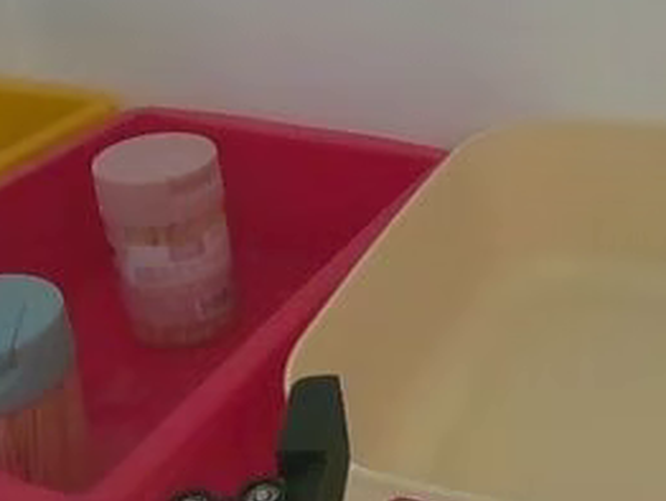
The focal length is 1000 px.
Tell me how far into the scene the spot at pixel (214, 3) sits, measured from the camera. In cm, please. Leave out the unit.
=> 50.3
How far is the spot at pixel (156, 291) from where the picture was taken in cm? Leave out the unit.
=> 42.8
Does the camera see the spot at pixel (565, 161) from a shorter distance than the spot at pixel (621, 436)? True or false?
=> False
